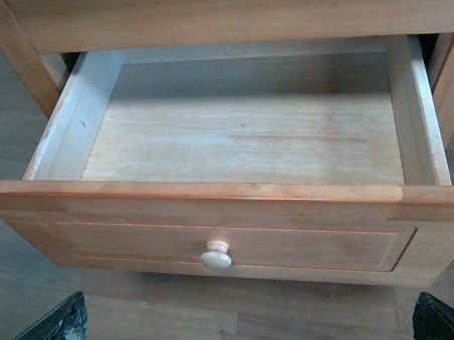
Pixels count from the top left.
At what distance from the camera does the round knob appear, in cm? Return JSON.
Answer:
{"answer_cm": 31.4}
How wide should I open the fingers to get around the round knob, in cm? Return JSON.
Answer:
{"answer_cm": 2.1}
